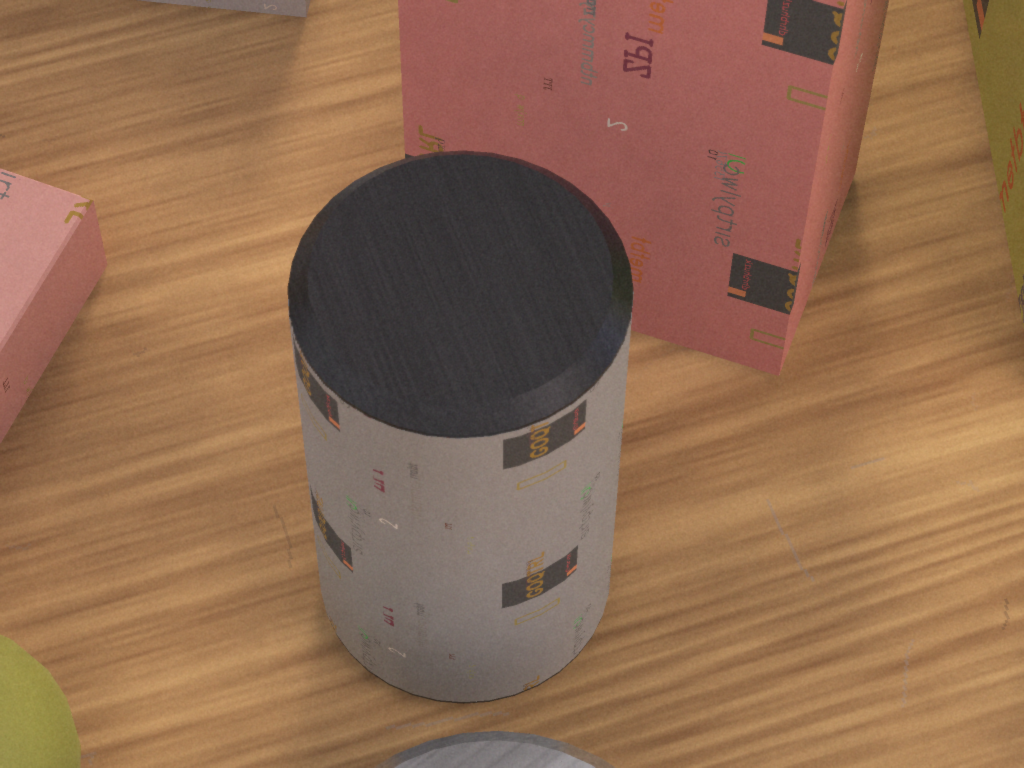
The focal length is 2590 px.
estimated depth of pixel (130, 305): 63.3 cm.
3D dist pixel (130, 305) to the can located at (462, 418): 18.1 cm.
the can located at (462, 418) z distance from camera: 47.5 cm.
pixel (823, 126) depth (from camera): 54.3 cm.
foreground pick, pixel (588, 338) vs pixel (783, 349): Pixel (588, 338).
